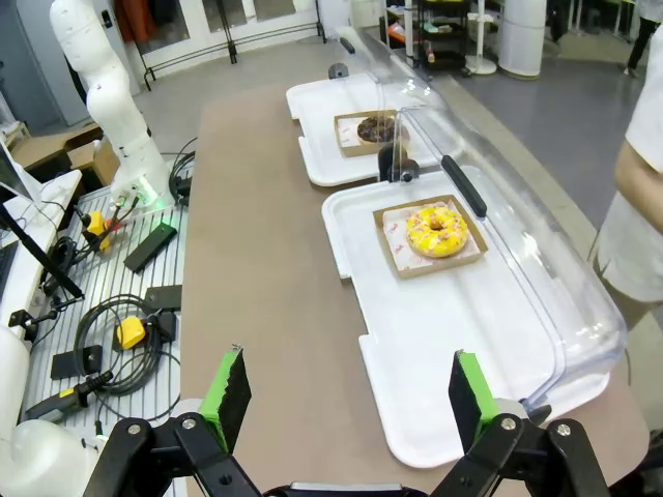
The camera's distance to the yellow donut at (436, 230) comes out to 56.9 cm.
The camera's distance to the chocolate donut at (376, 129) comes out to 76.0 cm.
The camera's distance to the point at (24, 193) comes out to 77.7 cm.
